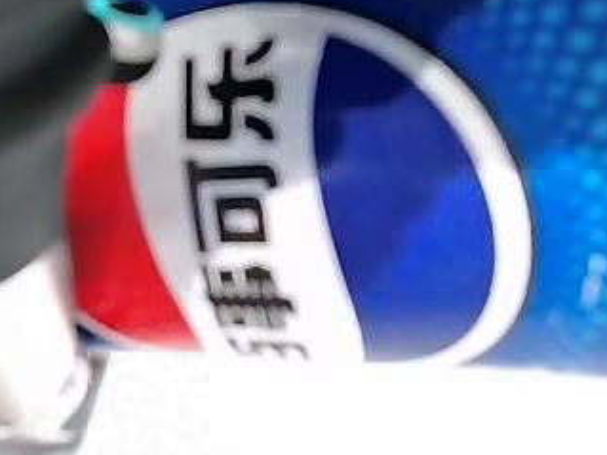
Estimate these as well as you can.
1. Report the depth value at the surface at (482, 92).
~7.2 cm
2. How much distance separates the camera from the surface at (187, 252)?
~7.8 cm
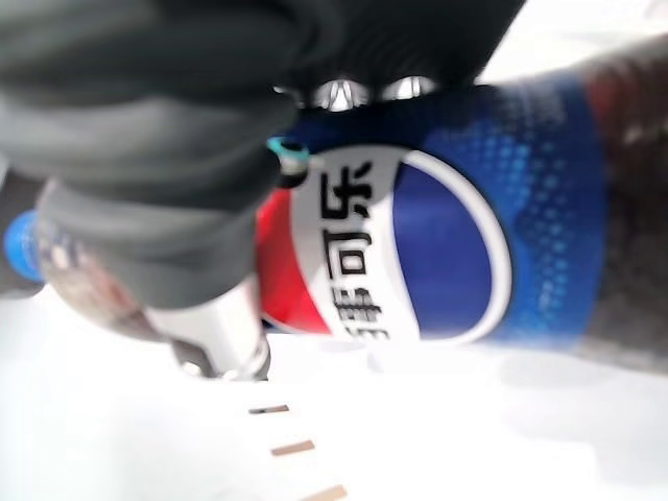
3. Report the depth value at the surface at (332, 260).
~7.4 cm
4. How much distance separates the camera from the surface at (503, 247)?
~6.2 cm
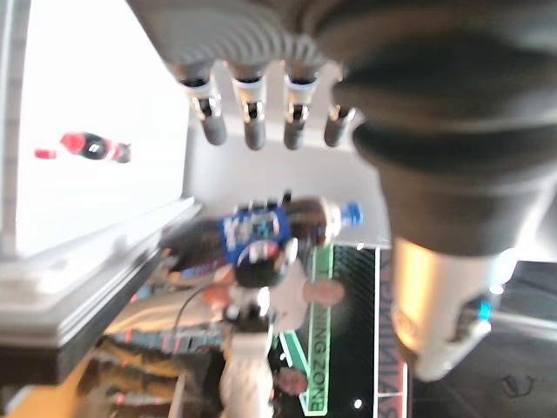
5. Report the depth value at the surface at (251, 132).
~17.2 cm
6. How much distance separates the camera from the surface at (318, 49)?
~6.5 cm
